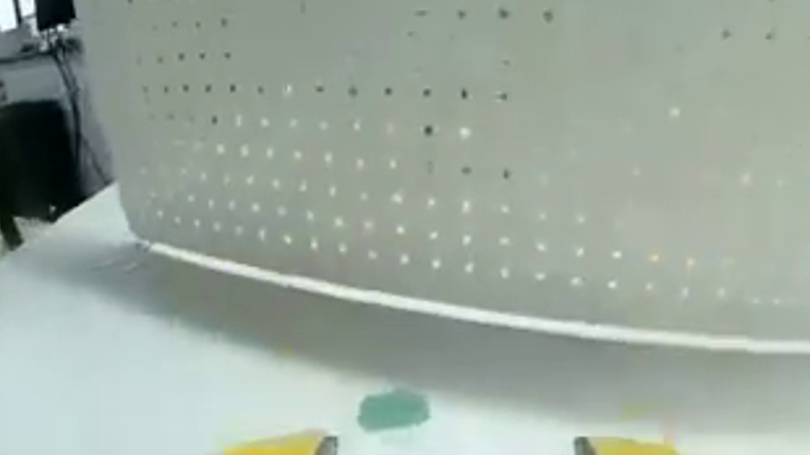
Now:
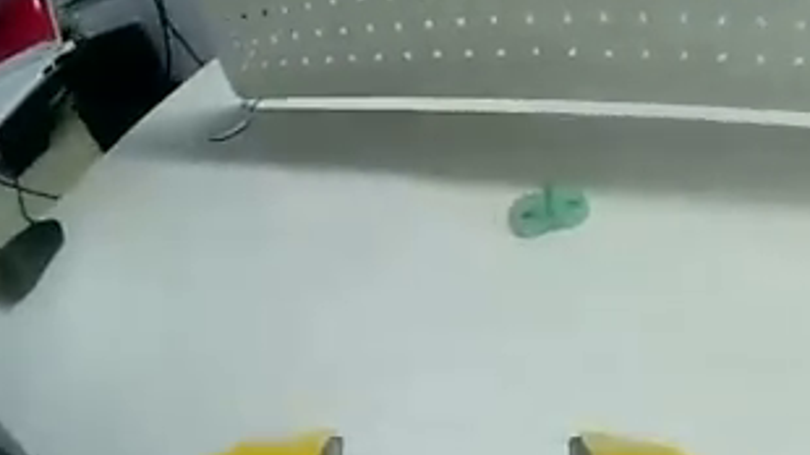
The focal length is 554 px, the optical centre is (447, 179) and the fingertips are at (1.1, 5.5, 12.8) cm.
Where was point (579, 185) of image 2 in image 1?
[426, 390]
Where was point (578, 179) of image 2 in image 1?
[427, 384]
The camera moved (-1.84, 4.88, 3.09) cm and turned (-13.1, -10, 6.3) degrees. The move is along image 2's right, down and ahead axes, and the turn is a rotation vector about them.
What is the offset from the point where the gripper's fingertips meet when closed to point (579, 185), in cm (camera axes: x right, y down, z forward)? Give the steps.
Same point in image 1: (426, 390)
Lens distortion: too large to triangulate
Estimated depth ≈ 33.3 cm
Right of the camera ≈ 8.1 cm
Down from the camera ≈ 0.3 cm
From the fingertips = (right, down, depth) − fingertips = (8.1, 0.3, 33.3) − (1.1, 5.5, 12.8) = (7.0, -5.2, 20.5) cm
Would the fingertips close on that exact spot? no
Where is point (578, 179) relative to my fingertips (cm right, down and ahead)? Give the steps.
Same point in image 1: (427, 384)
Lens distortion: too large to triangulate
Estimated depth ≈ 33.9 cm
Right of the camera ≈ 8.2 cm
Down from the camera ≈ -0.1 cm
From the fingertips = (right, down, depth) − fingertips = (8.2, -0.1, 33.9) − (1.1, 5.5, 12.8) = (7.1, -5.6, 21.1) cm
Would the fingertips close on that exact spot? no
